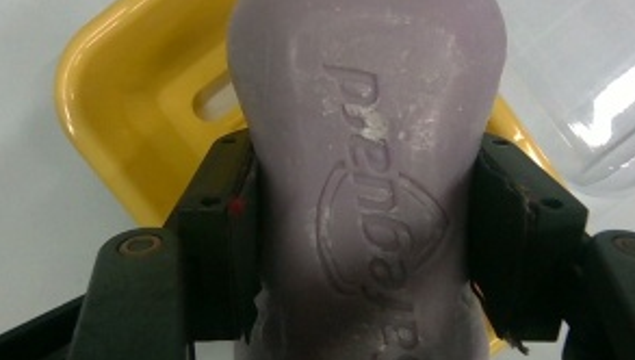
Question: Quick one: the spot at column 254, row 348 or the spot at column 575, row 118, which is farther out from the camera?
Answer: the spot at column 575, row 118

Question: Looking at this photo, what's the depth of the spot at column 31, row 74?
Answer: 14.7 cm

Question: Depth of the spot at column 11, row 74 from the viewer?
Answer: 14.7 cm

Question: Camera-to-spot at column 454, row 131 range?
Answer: 7.1 cm

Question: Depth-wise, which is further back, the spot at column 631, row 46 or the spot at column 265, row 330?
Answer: the spot at column 631, row 46

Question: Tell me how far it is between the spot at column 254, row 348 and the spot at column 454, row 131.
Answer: 4.8 cm

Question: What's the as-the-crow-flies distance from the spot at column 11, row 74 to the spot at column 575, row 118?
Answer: 18.2 cm

